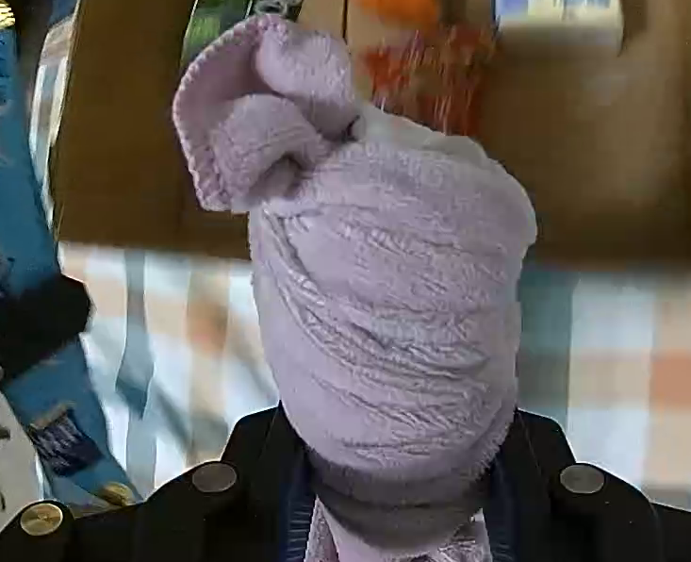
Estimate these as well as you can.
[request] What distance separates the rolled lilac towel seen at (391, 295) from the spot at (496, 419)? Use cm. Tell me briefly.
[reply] Estimated: 2.9 cm.
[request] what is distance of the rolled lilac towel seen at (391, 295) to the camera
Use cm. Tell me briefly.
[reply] 7.8 cm or so.
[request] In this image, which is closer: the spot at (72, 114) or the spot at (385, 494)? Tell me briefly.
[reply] The spot at (385, 494).
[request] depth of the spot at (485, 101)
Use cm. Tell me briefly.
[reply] Roughly 29.0 cm.
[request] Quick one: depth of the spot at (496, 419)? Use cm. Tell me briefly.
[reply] Approximately 8.9 cm.
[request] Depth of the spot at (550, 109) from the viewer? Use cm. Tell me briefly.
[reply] 27.7 cm from the camera.
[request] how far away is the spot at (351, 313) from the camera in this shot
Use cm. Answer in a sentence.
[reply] The camera is 8.0 cm from the spot at (351, 313).
